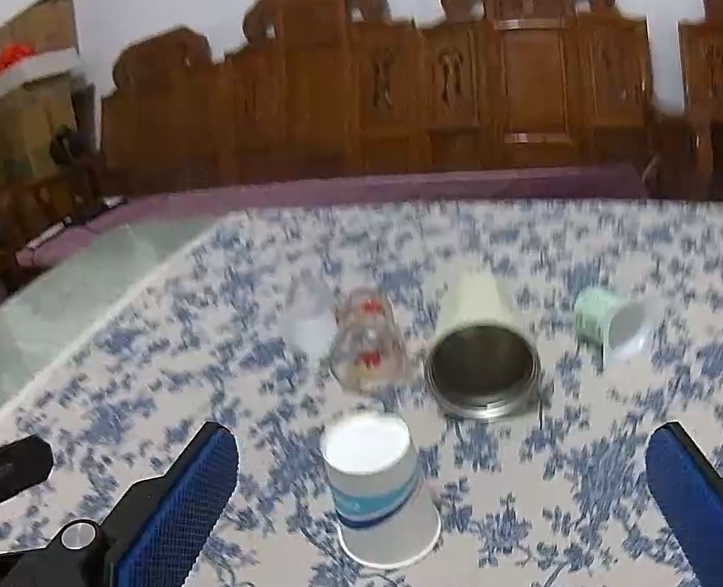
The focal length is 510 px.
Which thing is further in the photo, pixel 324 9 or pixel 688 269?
pixel 324 9

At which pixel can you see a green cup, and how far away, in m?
(606, 319), 0.405 m

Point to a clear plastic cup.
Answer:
(310, 319)

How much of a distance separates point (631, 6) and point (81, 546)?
1.638 metres

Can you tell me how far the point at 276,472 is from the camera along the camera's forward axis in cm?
38.3

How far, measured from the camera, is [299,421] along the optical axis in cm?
43.5

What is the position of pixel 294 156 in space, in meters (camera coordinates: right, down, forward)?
(-0.232, -0.452, 1.647)

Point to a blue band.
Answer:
[382,504]

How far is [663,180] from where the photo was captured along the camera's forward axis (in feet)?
3.330

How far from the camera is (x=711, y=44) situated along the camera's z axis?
1085mm

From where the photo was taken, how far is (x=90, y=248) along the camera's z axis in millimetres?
1050

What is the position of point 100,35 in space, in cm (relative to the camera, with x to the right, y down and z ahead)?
(-121.1, -111.5, 183.3)

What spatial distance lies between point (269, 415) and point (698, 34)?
1.504 metres

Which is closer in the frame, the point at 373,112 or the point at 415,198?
the point at 415,198

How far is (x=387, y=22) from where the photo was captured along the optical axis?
142.5 centimetres

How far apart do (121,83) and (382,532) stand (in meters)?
2.139

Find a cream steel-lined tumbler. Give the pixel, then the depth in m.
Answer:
[482, 351], 0.408 m

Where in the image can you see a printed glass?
(367, 347)

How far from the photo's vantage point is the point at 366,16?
1.443 m

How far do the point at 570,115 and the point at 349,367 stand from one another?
1.171 meters

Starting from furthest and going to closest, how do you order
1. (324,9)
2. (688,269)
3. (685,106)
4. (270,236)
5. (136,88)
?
(136,88), (324,9), (685,106), (270,236), (688,269)

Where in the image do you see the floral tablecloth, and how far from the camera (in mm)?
[610,475], 314 mm

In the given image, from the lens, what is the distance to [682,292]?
1.636ft
